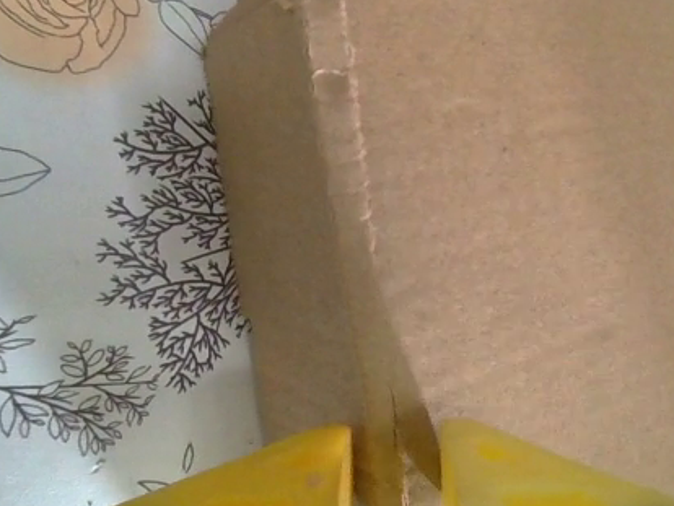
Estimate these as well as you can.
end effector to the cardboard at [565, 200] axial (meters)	0.034
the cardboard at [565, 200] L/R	right
